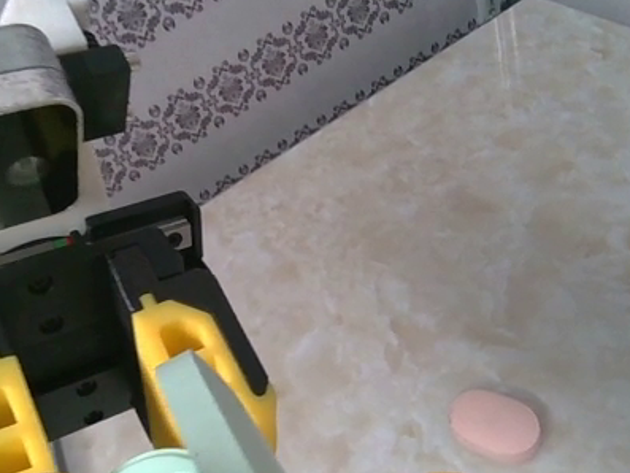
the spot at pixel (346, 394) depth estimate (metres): 0.50
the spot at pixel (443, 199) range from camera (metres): 0.61
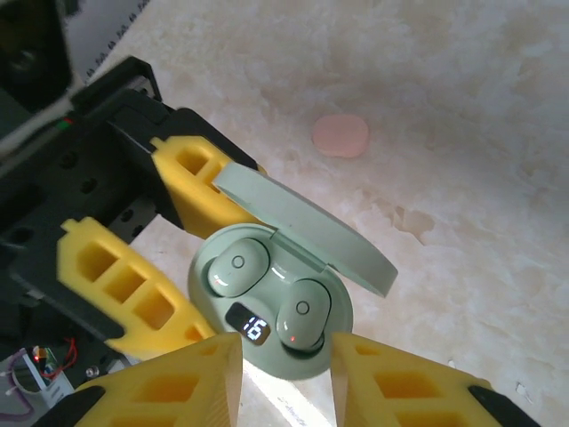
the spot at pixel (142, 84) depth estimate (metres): 0.15
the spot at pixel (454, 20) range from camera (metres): 0.37
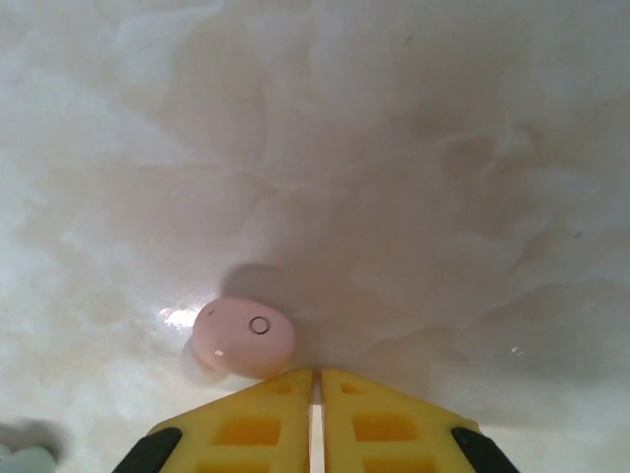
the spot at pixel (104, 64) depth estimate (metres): 0.08
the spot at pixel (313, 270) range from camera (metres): 0.08
